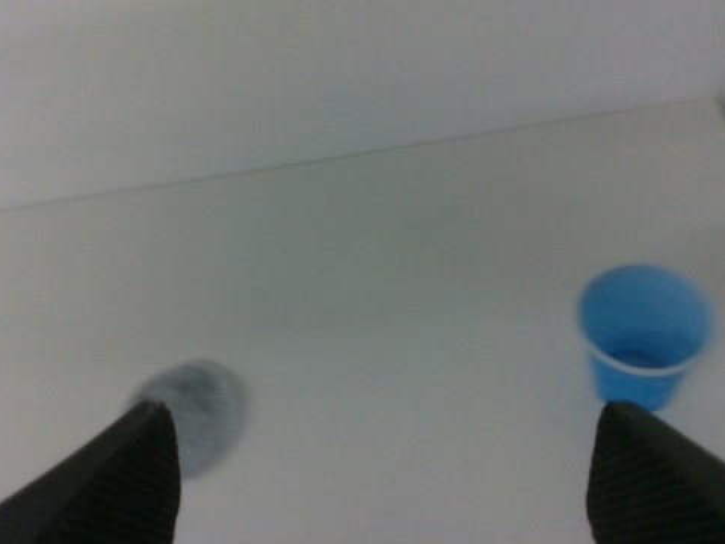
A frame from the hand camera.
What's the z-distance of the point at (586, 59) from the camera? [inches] 22 in
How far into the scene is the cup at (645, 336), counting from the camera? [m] 0.42 m
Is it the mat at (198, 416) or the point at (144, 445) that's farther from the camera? The mat at (198, 416)
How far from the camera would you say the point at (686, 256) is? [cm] 48 cm
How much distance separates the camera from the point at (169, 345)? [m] 0.53 m
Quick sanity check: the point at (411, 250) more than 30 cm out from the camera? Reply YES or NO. YES
